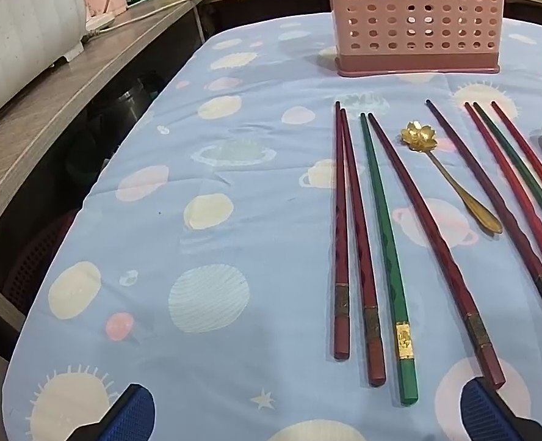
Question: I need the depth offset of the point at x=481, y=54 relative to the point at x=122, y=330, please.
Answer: 132 mm.

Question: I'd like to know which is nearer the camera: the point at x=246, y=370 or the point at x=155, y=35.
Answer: The point at x=246, y=370.

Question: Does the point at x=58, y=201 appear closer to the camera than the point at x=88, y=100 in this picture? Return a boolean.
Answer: False

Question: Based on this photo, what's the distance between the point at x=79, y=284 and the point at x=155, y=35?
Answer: 401 mm.

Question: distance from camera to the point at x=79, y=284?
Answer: 234 mm.

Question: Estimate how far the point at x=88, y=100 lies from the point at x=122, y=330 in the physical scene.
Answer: 264 mm.

